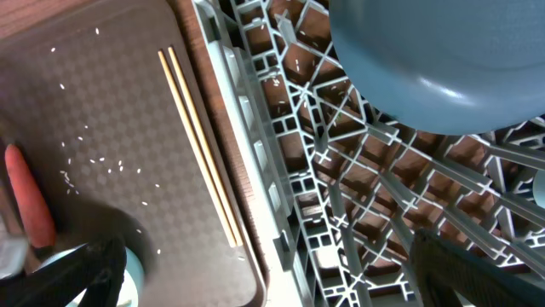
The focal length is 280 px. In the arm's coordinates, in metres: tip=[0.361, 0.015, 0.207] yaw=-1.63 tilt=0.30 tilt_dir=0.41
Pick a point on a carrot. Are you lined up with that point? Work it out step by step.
Carrot: pixel (38, 224)
Where the gripper would land: (298, 153)
Offset right in the picture ≈ -0.327 m
Offset up in the picture ≈ -0.098 m
Picture right, in the arm's axes = (cos(yaw), sin(yaw)) = (cos(-1.63), sin(-1.63)) = (-0.059, -0.998)
Picture up, in the arm's axes = (-sin(yaw), cos(yaw)) = (0.998, -0.059)
Move = offset right × picture right + offset up × picture up = -0.327 × (-0.059, -0.998) + (-0.098) × (0.998, -0.059) = (-0.079, 0.332) m
Target = tip + move = (0.361, 0.015) + (-0.079, 0.332) = (0.282, 0.347) m
Length of the move = √((-0.079)² + 0.332²) = 0.341 m
Lined up (within 0.02 m)? 0.341 ≥ 0.02, so no
